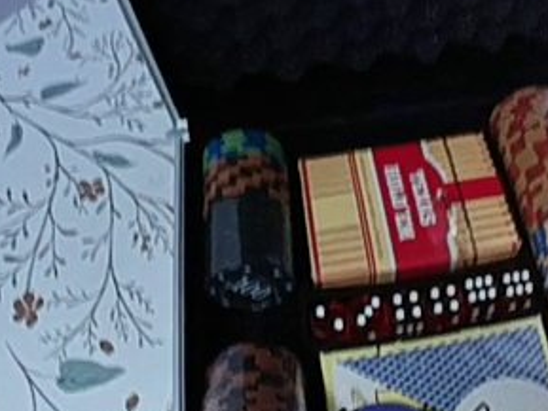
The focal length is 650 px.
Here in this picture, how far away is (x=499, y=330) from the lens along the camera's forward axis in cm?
24.5

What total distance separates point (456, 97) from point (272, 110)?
0.297ft

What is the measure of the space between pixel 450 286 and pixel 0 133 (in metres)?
0.28

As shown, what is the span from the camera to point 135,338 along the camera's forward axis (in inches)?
11.43

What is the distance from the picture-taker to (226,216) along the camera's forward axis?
0.27 meters

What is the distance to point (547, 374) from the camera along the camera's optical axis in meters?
0.23

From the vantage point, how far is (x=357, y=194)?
28.9cm

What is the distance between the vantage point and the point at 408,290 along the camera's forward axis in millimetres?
270

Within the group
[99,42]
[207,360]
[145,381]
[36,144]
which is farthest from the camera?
[99,42]

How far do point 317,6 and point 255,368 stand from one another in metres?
0.15

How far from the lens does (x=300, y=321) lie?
0.27 m

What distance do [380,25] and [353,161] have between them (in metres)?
0.06

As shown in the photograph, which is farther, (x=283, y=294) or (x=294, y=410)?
(x=283, y=294)

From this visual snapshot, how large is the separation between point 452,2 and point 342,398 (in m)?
0.17

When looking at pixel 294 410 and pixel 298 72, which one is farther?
pixel 298 72

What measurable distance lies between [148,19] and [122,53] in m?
0.16

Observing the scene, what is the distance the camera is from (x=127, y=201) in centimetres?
33.6

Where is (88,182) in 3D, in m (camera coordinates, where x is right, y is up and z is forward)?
(-0.102, 0.011, 0.345)

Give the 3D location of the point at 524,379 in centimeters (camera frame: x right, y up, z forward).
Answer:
(9.4, -6.7, 22.8)

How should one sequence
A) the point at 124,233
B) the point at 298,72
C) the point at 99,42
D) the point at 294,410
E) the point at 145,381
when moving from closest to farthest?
1. the point at 294,410
2. the point at 145,381
3. the point at 298,72
4. the point at 124,233
5. the point at 99,42

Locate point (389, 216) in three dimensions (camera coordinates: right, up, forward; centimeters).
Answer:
(5.0, -0.5, 28.1)

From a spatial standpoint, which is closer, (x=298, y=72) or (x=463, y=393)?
(x=463, y=393)

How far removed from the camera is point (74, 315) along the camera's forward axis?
30.0 cm
